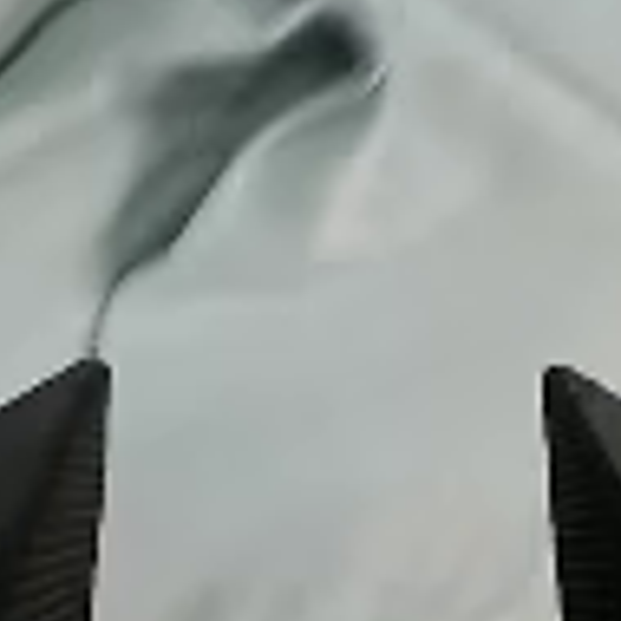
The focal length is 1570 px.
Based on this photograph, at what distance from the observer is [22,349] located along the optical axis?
264 millimetres

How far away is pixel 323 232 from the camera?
11.57 inches

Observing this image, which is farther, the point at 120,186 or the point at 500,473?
the point at 500,473

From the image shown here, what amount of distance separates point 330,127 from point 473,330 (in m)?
0.072

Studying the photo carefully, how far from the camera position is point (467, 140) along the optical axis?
1.007 feet

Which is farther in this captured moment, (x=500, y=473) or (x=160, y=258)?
(x=500, y=473)

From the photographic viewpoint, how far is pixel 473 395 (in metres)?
0.346

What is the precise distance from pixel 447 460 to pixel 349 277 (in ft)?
0.216

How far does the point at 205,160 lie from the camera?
26.8 cm

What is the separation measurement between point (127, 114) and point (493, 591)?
0.183m

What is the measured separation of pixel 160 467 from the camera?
0.974 feet

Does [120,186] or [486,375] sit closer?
[120,186]

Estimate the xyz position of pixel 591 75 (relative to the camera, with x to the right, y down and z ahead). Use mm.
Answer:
(58, -49, 321)

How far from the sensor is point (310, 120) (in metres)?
0.278

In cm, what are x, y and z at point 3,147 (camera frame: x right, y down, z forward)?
(-4.7, -2.5, 24.2)

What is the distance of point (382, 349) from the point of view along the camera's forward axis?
1.049ft

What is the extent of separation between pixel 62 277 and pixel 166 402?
39 mm

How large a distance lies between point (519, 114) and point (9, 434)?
22.7 centimetres

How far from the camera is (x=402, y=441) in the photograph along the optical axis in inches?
13.31

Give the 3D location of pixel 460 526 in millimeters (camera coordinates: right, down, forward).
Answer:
(35, 50, 366)

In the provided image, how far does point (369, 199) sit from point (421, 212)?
15mm
